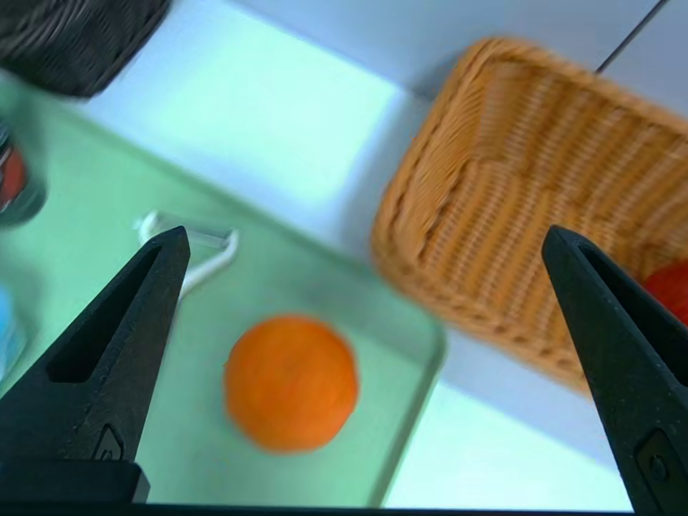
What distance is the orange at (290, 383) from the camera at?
220 mm.
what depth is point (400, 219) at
248 mm.
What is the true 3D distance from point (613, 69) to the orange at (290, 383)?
278 mm.
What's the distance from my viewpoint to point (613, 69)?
301 mm.
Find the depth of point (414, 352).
308 mm.
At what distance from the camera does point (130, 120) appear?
344 mm.
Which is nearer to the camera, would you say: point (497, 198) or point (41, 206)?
Point (41, 206).
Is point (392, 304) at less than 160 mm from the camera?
No.
